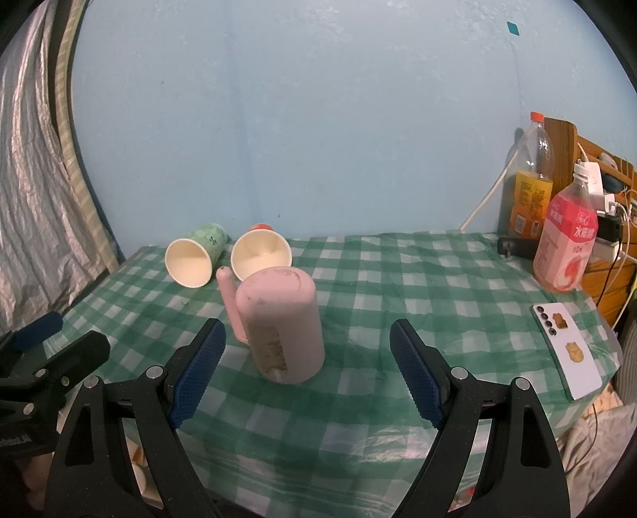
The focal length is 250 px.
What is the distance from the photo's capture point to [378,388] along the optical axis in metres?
0.202

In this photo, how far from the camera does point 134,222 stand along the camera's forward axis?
1.811 ft

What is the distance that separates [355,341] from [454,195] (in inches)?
13.91

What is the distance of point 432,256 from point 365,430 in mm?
309

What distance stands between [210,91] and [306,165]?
24.9cm

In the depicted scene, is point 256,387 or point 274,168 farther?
point 274,168

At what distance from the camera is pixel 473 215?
0.420 m

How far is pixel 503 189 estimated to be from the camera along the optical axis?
37.8cm

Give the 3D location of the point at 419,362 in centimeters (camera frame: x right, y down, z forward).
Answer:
(4.0, 3.7, 7.7)

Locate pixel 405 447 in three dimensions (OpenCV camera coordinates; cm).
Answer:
(7.8, 15.2, 14.5)

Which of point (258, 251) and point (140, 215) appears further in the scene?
point (140, 215)

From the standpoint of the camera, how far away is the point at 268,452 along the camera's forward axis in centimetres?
15.7

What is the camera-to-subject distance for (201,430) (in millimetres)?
173

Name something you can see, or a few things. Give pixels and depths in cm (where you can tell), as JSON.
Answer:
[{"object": "pink cup", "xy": [284, 322], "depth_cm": 18.1}, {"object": "phone", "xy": [567, 348]}]

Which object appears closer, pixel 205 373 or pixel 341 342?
pixel 205 373

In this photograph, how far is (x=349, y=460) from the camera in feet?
0.475

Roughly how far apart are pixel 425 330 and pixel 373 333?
62mm

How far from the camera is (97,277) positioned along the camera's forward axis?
0.533 meters
